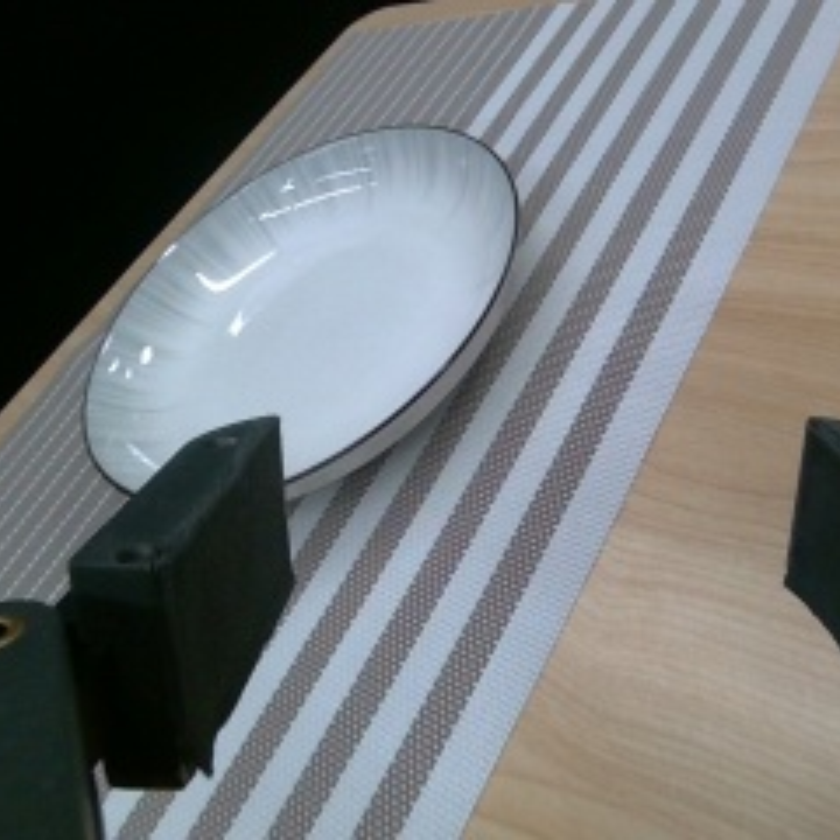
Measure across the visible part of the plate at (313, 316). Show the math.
True size ~ 17.4 cm
Edges: (120, 485), (494, 158)
Apparent size = sqrt((494 - 120)**2 + (485 - 158)**2) = 497 px
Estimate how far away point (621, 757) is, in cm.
17.0
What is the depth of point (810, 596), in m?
0.10
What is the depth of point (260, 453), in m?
0.09
